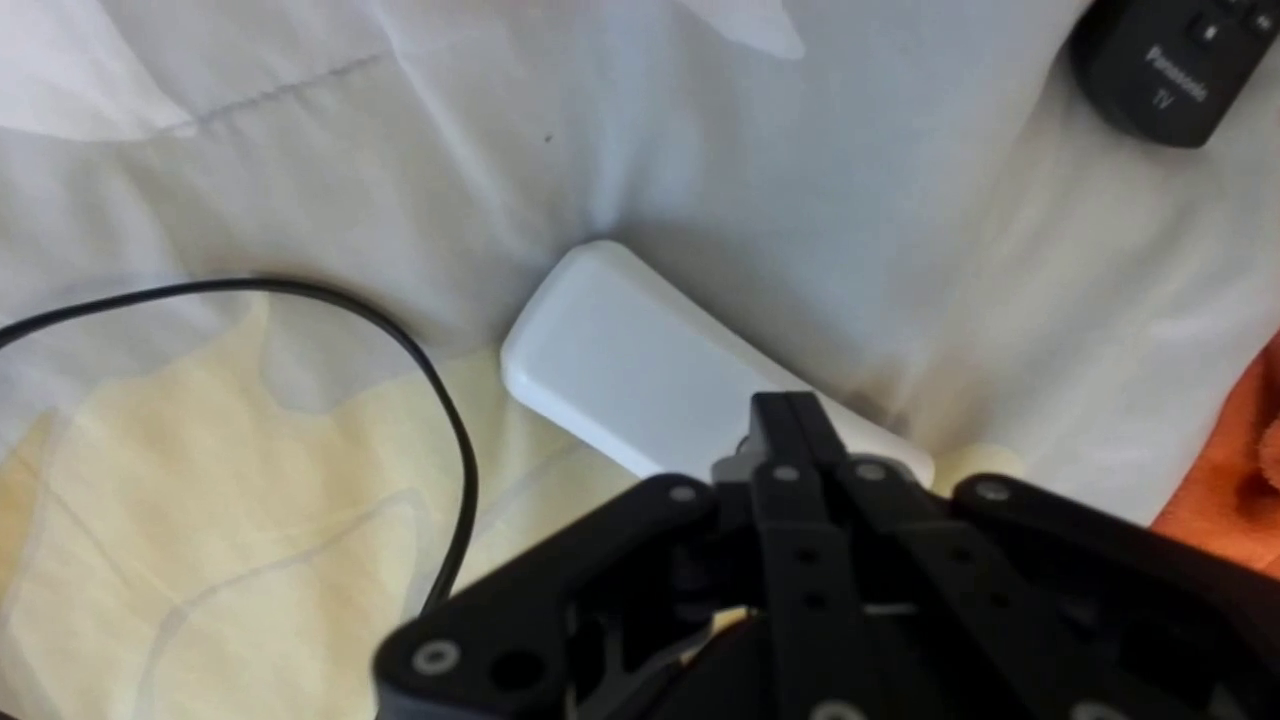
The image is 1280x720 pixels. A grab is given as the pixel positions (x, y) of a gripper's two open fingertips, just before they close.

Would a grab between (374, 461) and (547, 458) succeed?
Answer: Yes

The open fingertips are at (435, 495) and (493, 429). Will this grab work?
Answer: No

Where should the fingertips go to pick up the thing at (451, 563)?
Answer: [[408, 465], [516, 459]]

